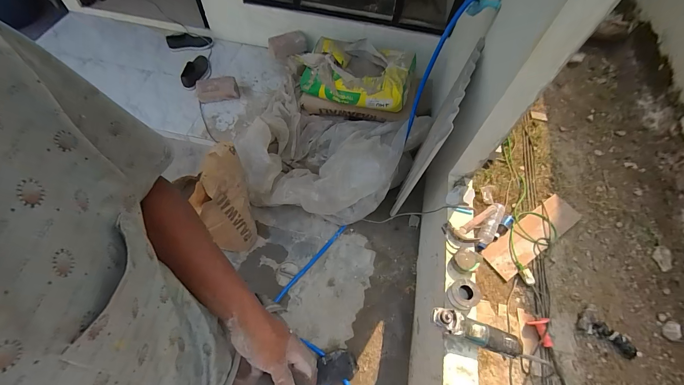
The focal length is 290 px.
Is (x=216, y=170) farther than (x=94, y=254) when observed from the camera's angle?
Yes

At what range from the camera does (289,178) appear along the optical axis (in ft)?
4.378

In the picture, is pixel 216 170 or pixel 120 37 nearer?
pixel 216 170

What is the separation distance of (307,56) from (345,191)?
75.1 cm

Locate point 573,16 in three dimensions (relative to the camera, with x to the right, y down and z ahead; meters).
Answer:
(0.483, -0.366, 0.606)

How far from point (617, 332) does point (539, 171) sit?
0.765 metres

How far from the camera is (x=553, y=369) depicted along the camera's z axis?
42.55 inches

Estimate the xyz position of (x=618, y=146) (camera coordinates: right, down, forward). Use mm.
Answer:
(1584, -264, 1666)

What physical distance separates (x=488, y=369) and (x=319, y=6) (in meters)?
1.857

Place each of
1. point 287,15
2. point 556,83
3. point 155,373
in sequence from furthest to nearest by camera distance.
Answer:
point 556,83 > point 287,15 > point 155,373

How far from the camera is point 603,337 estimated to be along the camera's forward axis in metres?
1.145

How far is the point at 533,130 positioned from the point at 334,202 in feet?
4.121

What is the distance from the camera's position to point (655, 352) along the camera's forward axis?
1128 mm

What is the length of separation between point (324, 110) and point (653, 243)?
1684 millimetres

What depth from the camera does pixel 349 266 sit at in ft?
4.228

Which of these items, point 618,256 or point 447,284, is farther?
point 618,256

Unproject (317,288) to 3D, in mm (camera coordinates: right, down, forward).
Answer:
(-106, 409, 1241)

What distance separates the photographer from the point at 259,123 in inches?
49.88

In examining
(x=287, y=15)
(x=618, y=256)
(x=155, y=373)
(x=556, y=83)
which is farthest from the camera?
(x=556, y=83)

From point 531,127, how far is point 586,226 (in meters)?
0.608

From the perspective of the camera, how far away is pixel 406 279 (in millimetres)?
1273

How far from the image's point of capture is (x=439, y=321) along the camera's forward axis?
2.597 ft

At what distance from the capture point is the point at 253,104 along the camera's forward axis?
161.3 centimetres
